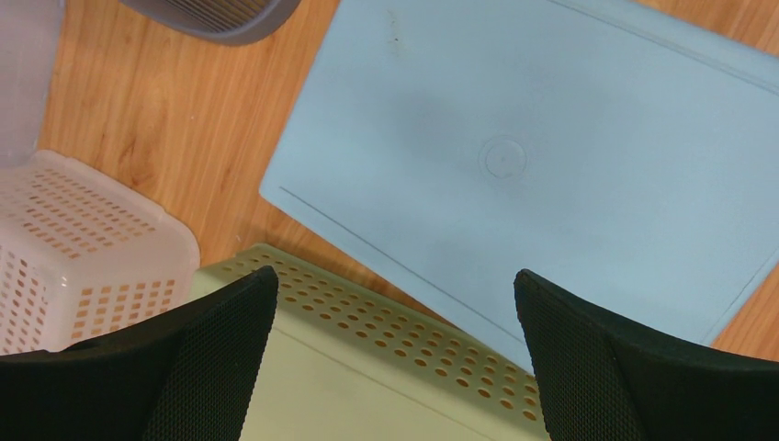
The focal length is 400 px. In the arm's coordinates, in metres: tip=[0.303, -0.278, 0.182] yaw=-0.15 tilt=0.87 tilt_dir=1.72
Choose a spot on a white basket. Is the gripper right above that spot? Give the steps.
White basket: pixel (101, 256)
Spot straight below the gripper: (445, 250)
Error right in the picture ≈ -0.300 m
Error up in the picture ≈ -0.022 m
Picture right, in the arm's axes = (cos(yaw), sin(yaw)) = (cos(-0.15), sin(-0.15)) = (0.989, -0.149)
Picture up, in the arm's axes = (-sin(yaw), cos(yaw)) = (0.149, 0.989)
Move = error right × picture right + error up × picture up = -0.300 × (0.989, -0.149) + (-0.022) × (0.149, 0.989) = (-0.300, 0.023) m
Goal = tip + move = (0.303, -0.278) + (-0.300, 0.023) = (0.003, -0.255) m
Distance to move = √((-0.300)² + 0.023²) = 0.301 m
Lined up (within 0.02 m)? 0.301 ≥ 0.02, so no
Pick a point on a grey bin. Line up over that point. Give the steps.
Grey bin: pixel (228, 22)
Spot straight below the gripper: (445, 250)
Error right in the picture ≈ -0.195 m
Error up in the picture ≈ 0.175 m
Picture right, in the arm's axes = (cos(yaw), sin(yaw)) = (cos(-0.15), sin(-0.15)) = (0.989, -0.149)
Picture up, in the arm's axes = (-sin(yaw), cos(yaw)) = (0.149, 0.989)
Move = error right × picture right + error up × picture up = -0.195 × (0.989, -0.149) + 0.175 × (0.149, 0.989) = (-0.167, 0.202) m
Goal = tip + move = (0.303, -0.278) + (-0.167, 0.202) = (0.136, -0.076) m
Distance to move = √((-0.167)² + 0.202²) = 0.262 m
Lined up before the move (within 0.02 m)? 0.262 ≥ 0.02, so no
